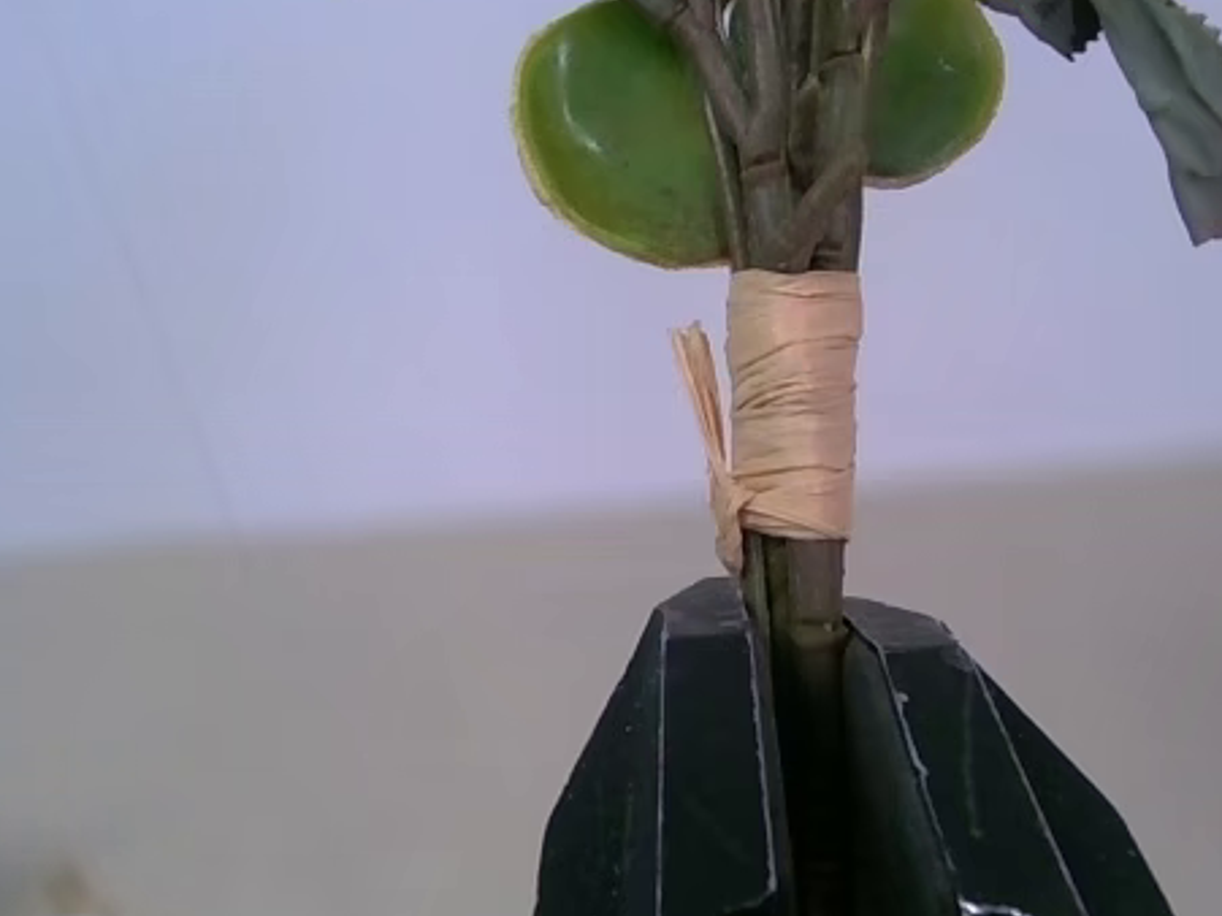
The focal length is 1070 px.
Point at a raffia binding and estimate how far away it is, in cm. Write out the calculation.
Position in the image: (789, 402)
Endpoints: (755, 271), (814, 538)
Span in the image = √((814 - 755)² + (538 - 271)²) = 273 px
Physical span ≈ 2.3 cm
Depth = focal length · physical span / span in the image = 1070 · 2.3 / 273 = 9.0 cm
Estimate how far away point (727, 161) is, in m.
0.093
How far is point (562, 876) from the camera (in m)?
0.064
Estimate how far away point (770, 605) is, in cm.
9.0
